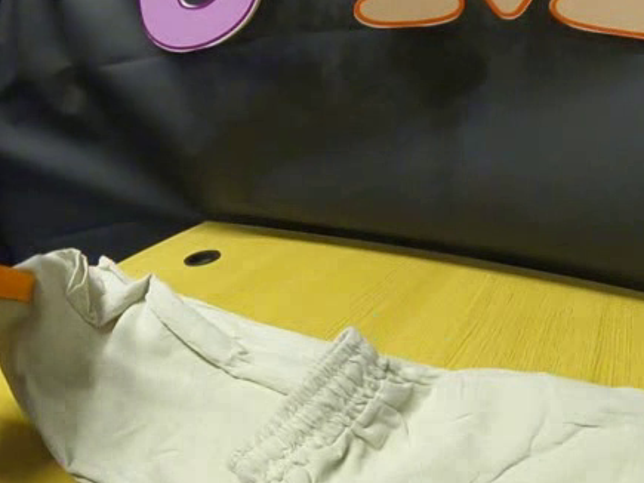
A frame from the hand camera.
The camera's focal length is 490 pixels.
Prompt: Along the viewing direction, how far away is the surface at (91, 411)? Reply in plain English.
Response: The surface at (91, 411) sits about 35.3 centimetres away.

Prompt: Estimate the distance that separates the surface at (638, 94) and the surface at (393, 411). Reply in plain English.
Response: 41.9 centimetres

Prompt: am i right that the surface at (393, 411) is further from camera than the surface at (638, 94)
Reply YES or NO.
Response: NO.

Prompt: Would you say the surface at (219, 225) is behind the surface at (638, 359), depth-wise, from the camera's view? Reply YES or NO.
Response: YES.

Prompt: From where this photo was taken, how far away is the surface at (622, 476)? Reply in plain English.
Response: That's 20.2 centimetres.

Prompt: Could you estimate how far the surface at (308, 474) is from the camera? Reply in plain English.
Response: About 24.4 centimetres.

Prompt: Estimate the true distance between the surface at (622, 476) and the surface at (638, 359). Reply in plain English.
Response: My estimate is 20.1 centimetres.

